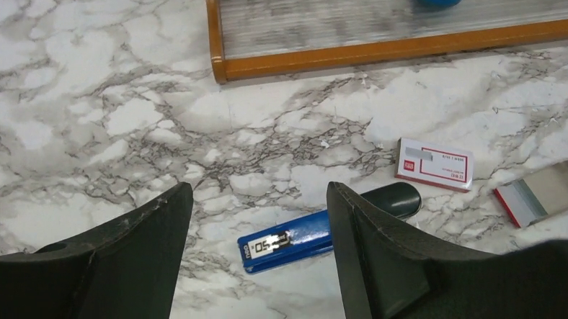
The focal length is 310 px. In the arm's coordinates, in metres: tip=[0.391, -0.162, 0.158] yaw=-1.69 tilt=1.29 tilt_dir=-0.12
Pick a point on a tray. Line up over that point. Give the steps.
Tray: pixel (295, 21)
Where the gripper would land: (265, 228)
Offset right in the picture ~ 0.032 m
Offset up in the picture ~ 0.243 m
Picture right, in the arm's axes = (cos(yaw), sin(yaw)) = (cos(-1.69), sin(-1.69)) = (-0.119, -0.993)
Picture up, in the arm's axes = (-sin(yaw), cos(yaw)) = (0.993, -0.119)
Move = offset right * picture right + offset up * picture up = 0.032 * (-0.119, -0.993) + 0.243 * (0.993, -0.119) = (0.237, -0.061) m
Target = tip + move = (0.391, -0.162) + (0.237, -0.061) = (0.628, -0.223) m
Length of the move = sqrt(0.237**2 + (-0.061)**2) = 0.245 m
Lined up to begin with (within 0.02 m)? 0.245 >= 0.02, so no
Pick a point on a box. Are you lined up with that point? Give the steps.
Box: pixel (433, 164)
Where the gripper would land: (265, 228)
Offset right in the picture ~ 0.157 m
Offset up in the picture ~ 0.061 m
Picture right, in the arm's axes = (cos(yaw), sin(yaw)) = (cos(-1.69), sin(-1.69)) = (-0.119, -0.993)
Picture up, in the arm's axes = (-sin(yaw), cos(yaw)) = (0.993, -0.119)
Move = offset right * picture right + offset up * picture up = 0.157 * (-0.119, -0.993) + 0.061 * (0.993, -0.119) = (0.042, -0.163) m
Target = tip + move = (0.391, -0.162) + (0.042, -0.163) = (0.433, -0.325) m
Length of the move = sqrt(0.042**2 + (-0.163)**2) = 0.168 m
Lined up (within 0.02 m)? 0.168 >= 0.02, so no
